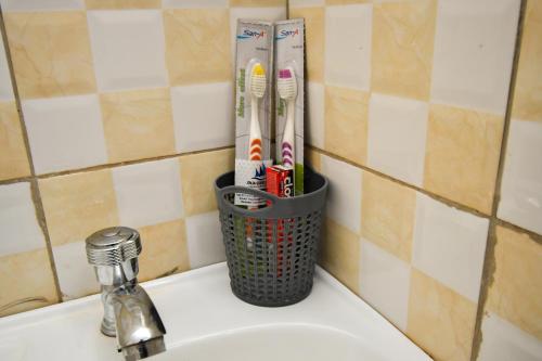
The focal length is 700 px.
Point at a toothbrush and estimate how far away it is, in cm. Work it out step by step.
Pixel: (287, 153)
Endpoints: (281, 274), (289, 68)
Span in the image = √((289 - 281)² + (274 - 68)²) = 206 px
Real span ≈ 18.7 cm
Distance = focal length × real span / span in the image = 700 × 18.7 / 206 = 63.5 cm
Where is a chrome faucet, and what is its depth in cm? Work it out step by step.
Pixel: (125, 294)
Endpoints: (105, 229), (143, 358)
Span in the image = √((143 - 105)² + (358 - 229)²) = 134 px
Real span ≈ 10.7 cm
Distance = focal length × real span / span in the image = 700 × 10.7 / 134 = 55.9 cm
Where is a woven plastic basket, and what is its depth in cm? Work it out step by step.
Pixel: (272, 241)
Endpoints: (268, 306), (306, 169)
Span in the image = √((306 - 268)² + (306 - 169)²) = 142 px
Real span ≈ 12.4 cm
Distance = focal length × real span / span in the image = 700 × 12.4 / 142 = 61.1 cm
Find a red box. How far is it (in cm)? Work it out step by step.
Pixel: (280, 181)
Endpoints: (273, 166), (287, 196)
Span in the image = √((287 - 273)² + (196 - 166)²) = 33 px
Real span ≈ 2.9 cm
Distance = focal length × real span / span in the image = 700 × 2.9 / 33 = 61.5 cm
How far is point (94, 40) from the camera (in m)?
0.59
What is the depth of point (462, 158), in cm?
49.4
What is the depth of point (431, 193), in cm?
52.2
